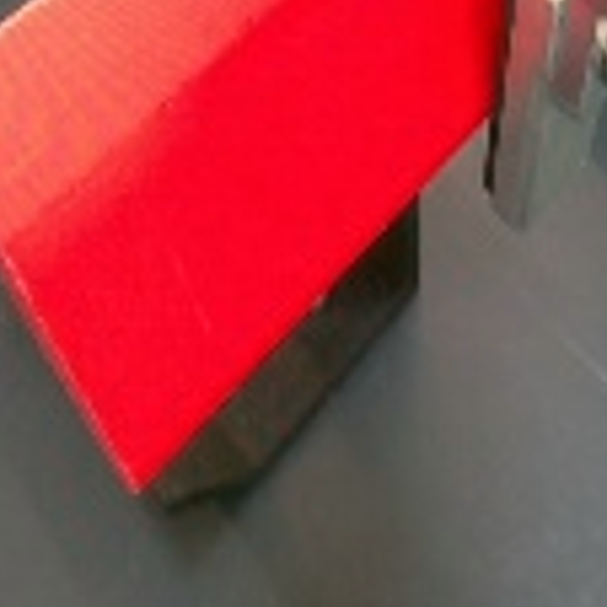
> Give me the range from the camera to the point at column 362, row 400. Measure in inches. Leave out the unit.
11.2
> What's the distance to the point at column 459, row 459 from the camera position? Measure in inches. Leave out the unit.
10.7
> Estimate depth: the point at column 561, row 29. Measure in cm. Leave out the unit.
11.2
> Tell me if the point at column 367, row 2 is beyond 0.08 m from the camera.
yes
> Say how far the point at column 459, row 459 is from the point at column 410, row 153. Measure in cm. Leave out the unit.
15.4
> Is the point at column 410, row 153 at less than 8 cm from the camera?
no
